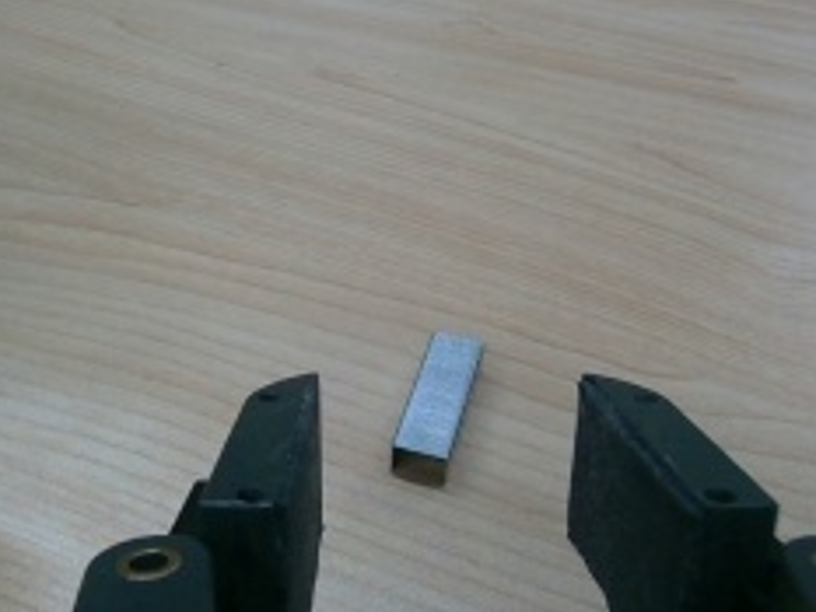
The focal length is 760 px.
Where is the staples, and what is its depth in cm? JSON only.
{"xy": [439, 403], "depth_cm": 16.9}
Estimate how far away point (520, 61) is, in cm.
28.6
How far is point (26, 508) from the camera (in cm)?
16.3
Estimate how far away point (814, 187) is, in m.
0.237
